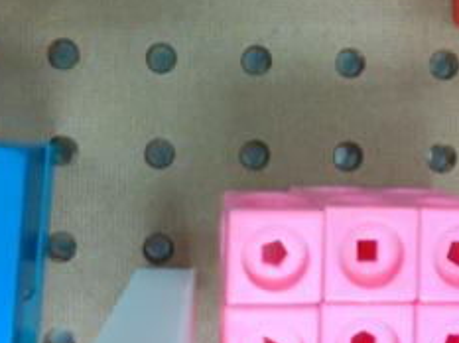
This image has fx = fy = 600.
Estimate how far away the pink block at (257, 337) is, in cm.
12.0
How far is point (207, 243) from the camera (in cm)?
16.2
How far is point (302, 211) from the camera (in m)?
0.122
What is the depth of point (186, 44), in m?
0.160
